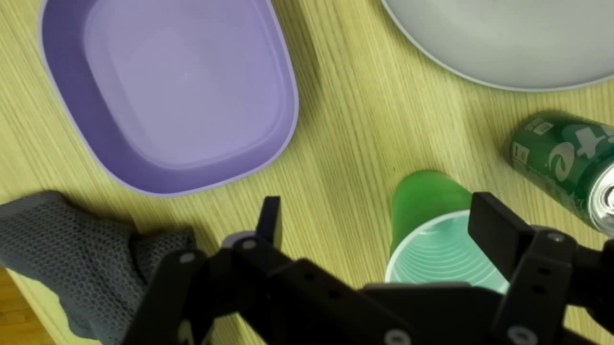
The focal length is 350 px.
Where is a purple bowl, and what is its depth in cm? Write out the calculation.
Position in the image: (187, 86)
Edge pixels: (62, 98), (297, 98)
Span in the image = 297 - 62 = 235 px
Actual span ≈ 18.4 cm
Distance = focal length * actual span / span in the image = 350 * 18.4 / 235 = 27.4 cm
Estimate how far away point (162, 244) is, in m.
0.304
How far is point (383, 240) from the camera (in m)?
0.312
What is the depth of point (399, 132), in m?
0.283
